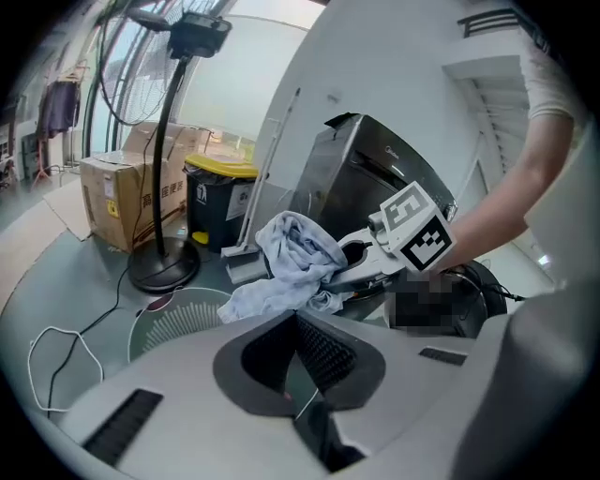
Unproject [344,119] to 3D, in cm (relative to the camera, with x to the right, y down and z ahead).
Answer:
(13.7, -36.4, 34.1)

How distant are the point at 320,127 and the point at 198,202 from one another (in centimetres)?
88.6

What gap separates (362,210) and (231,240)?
758mm

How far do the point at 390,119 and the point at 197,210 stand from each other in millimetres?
1505

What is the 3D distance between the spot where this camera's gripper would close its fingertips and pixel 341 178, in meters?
0.30

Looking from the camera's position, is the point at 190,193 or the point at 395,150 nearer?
the point at 395,150

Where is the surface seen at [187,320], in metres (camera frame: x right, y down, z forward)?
(-0.323, 0.232, 0.322)

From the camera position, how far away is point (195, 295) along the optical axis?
1.044 feet

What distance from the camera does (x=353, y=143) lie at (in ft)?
0.94

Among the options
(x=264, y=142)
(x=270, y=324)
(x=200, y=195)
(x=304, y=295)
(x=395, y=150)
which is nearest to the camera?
(x=270, y=324)

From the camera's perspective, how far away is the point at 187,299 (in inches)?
12.09

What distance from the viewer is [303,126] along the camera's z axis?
787mm

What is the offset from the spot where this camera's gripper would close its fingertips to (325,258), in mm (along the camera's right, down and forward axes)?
(27, -31, 73)

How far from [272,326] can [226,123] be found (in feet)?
4.86

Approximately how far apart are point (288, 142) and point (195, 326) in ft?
3.27

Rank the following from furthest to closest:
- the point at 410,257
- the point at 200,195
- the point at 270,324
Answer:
the point at 200,195 → the point at 410,257 → the point at 270,324

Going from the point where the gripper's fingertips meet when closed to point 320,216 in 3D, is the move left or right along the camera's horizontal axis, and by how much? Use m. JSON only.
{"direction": "right", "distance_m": 0.045}

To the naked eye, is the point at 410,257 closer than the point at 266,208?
Yes

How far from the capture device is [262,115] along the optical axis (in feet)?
3.06

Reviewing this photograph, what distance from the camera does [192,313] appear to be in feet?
1.07

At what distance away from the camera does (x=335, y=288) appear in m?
0.18

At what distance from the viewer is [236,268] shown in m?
0.74

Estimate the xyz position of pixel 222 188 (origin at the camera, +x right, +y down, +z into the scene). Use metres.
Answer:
(-0.360, -0.246, 0.606)

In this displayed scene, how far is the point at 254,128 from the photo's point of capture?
38.54 inches

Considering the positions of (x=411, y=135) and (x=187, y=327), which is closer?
(x=187, y=327)

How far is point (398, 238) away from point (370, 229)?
0.07 m

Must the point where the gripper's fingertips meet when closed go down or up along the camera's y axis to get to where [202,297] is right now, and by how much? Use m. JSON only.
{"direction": "down", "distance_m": 0.102}
